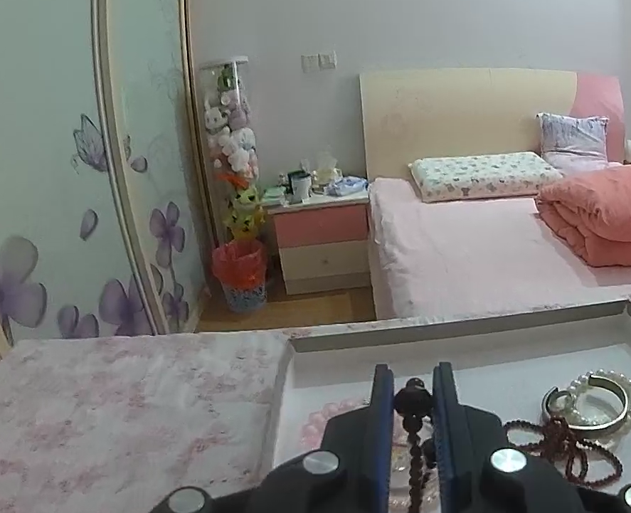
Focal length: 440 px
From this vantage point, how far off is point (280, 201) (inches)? 81.3
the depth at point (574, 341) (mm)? 340
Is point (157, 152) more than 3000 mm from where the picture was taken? No.
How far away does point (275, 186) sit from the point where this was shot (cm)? 225.6
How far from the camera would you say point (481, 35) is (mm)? 1949
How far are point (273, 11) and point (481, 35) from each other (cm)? 108.0
